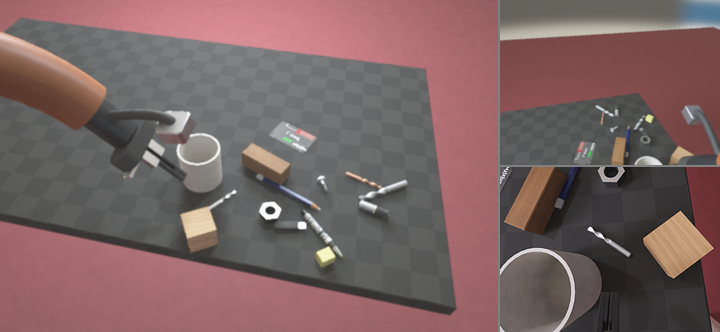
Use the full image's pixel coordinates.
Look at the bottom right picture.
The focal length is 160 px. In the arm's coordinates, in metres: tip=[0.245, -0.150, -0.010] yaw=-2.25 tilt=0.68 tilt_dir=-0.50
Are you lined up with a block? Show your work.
Block: at (677, 245)
Spot straight below the gripper: (623, 285)
Offset right in the picture ≈ 0.058 m
Offset up in the picture ≈ 0.041 m
Picture right, in the arm's axes = (cos(yaw), sin(yaw)) = (cos(-2.25), sin(-2.25)) = (-0.628, -0.778)
Picture up, in the arm's axes = (-sin(yaw), cos(yaw)) = (0.778, -0.628)
Move = offset right × picture right + offset up × picture up = 0.058 × (-0.628, -0.778) + 0.041 × (0.778, -0.628) = (-0.005, -0.071) m
New position = tip + move = (0.245, -0.150) + (-0.005, -0.071) = (0.240, -0.221) m
Distance to move = √((-0.005)² + (-0.071)²) = 0.071 m
Lined up (within 0.02 m)? 0.071 ≥ 0.02, so no
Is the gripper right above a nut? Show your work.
Nut: at (610, 168)
Spot straight below the gripper: (623, 285)
Offset right in the picture ≈ -0.016 m
Offset up in the picture ≈ 0.155 m
Picture right, in the arm's axes = (cos(yaw), sin(yaw)) = (cos(-2.25), sin(-2.25)) = (-0.628, -0.778)
Picture up, in the arm's axes = (-sin(yaw), cos(yaw)) = (0.778, -0.628)
Move = offset right × picture right + offset up × picture up = -0.016 × (-0.628, -0.778) + 0.155 × (0.778, -0.628) = (0.131, -0.085) m
New position = tip + move = (0.245, -0.150) + (0.131, -0.085) = (0.376, -0.235) m
Distance to move = √(0.131² + (-0.085)²) = 0.156 m
Lined up (within 0.02 m)? 0.156 ≥ 0.02, so no
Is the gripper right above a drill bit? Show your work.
Drill bit: at (610, 242)
Spot straight below the gripper: (623, 285)
Offset right in the picture ≈ -0.015 m
Offset up in the picture ≈ 0.052 m
Picture right, in the arm's axes = (cos(yaw), sin(yaw)) = (cos(-2.25), sin(-2.25)) = (-0.628, -0.778)
Picture up, in the arm's axes = (-sin(yaw), cos(yaw)) = (0.778, -0.628)
Move = offset right × picture right + offset up × picture up = -0.015 × (-0.628, -0.778) + 0.052 × (0.778, -0.628) = (0.050, -0.021) m
New position = tip + move = (0.245, -0.150) + (0.050, -0.021) = (0.295, -0.171) m
Distance to move = √(0.050² + (-0.021)²) = 0.054 m
Lined up (within 0.02 m)? 0.054 ≥ 0.02, so no
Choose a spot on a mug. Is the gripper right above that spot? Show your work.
Mug: at (545, 294)
Spot straight below the gripper: (623, 285)
Offset right in the picture ≈ -0.098 m
Offset up in the picture ≈ -0.009 m
Picture right, in the arm's axes = (cos(yaw), sin(yaw)) = (cos(-2.25), sin(-2.25)) = (-0.628, -0.778)
Picture up, in the arm's axes = (-sin(yaw), cos(yaw)) = (0.778, -0.628)
Move = offset right × picture right + offset up × picture up = -0.098 × (-0.628, -0.778) + (-0.009) × (0.778, -0.628) = (0.055, 0.082) m
New position = tip + move = (0.245, -0.150) + (0.055, 0.082) = (0.300, -0.068) m
Distance to move = √(0.055² + 0.082²) = 0.099 m
Lined up (within 0.02 m)? 0.099 ≥ 0.02, so no
